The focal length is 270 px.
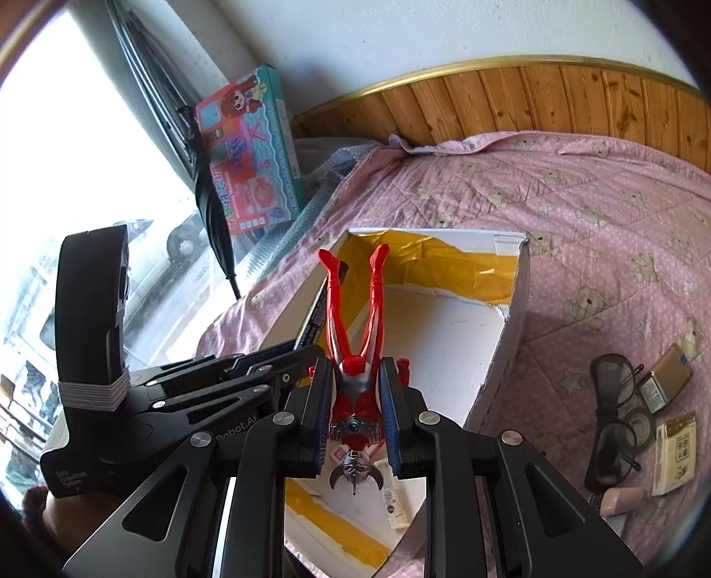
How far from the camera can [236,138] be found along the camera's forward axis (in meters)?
0.66

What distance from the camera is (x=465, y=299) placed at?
1.085ft

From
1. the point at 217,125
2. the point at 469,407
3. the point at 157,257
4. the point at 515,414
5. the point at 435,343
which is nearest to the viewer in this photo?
the point at 515,414

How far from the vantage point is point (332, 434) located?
99mm

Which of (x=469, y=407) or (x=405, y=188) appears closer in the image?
(x=469, y=407)

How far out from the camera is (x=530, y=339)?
0.26 m

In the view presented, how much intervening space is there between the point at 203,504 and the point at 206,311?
0.71 metres

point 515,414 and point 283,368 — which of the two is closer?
point 283,368

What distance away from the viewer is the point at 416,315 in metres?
0.36

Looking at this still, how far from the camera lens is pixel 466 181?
47.5 centimetres

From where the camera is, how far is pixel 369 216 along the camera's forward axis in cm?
53.2

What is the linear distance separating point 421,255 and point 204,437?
29.0cm

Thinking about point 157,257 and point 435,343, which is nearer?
point 435,343

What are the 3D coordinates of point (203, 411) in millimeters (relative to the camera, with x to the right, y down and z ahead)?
(-63, 49, 96)

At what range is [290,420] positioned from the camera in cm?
7.5

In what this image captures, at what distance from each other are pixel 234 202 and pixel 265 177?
0.458 feet

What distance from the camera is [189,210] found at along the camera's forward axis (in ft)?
12.53

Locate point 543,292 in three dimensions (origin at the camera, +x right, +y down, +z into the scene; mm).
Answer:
(240, -3, 283)

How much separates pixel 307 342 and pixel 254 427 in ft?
0.37

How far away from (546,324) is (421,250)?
0.575ft

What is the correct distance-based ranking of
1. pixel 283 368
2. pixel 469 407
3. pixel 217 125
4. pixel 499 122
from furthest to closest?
pixel 217 125
pixel 499 122
pixel 469 407
pixel 283 368

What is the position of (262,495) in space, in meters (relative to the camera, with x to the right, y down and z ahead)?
(-0.020, 0.044, 0.046)

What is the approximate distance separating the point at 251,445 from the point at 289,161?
2.445ft
